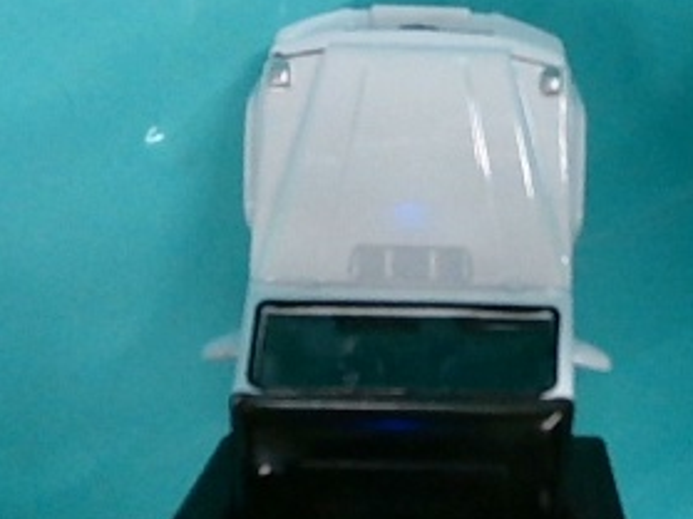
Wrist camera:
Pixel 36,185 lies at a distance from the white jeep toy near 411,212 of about 2.9 inches.
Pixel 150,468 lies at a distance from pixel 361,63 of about 4.1 inches.
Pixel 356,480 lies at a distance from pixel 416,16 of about 2.9 inches.
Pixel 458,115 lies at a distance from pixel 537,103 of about 0.5 inches.
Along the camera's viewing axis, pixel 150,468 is 8.0 inches out.
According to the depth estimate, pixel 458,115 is 5.4 inches from the camera.
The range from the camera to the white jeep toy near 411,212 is 5.5 inches.
